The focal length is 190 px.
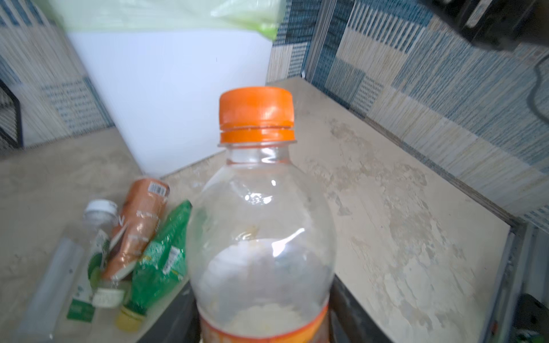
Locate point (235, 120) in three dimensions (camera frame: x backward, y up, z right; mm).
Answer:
(-71, 16, -10)

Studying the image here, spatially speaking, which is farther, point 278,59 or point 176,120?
point 278,59

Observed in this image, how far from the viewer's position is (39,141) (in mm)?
406

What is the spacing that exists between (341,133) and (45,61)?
666 mm

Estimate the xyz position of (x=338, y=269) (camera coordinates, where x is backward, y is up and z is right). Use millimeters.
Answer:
(-323, -163, 126)

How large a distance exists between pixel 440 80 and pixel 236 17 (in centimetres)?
52.8

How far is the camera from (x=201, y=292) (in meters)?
0.066

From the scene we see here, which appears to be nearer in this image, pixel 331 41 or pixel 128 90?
pixel 128 90

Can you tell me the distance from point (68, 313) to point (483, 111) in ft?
2.605

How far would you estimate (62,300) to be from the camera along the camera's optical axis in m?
0.201

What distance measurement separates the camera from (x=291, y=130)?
0.255 feet

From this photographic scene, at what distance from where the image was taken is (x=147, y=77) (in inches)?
9.89

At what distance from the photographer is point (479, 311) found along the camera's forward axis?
314 mm

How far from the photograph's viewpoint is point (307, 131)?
21.40 inches

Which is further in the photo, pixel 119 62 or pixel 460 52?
pixel 460 52

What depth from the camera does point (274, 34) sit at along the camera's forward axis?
1.063 feet

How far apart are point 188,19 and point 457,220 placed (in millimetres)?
619

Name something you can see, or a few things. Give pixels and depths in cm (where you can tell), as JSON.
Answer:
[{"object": "green bottle", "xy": [165, 255], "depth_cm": 26.8}, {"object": "orange-capped bottle", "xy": [261, 237]}, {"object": "orange-labelled bottle", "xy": [139, 225], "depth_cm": 26.9}, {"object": "white-capped bottle", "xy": [99, 213], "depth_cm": 27.5}]
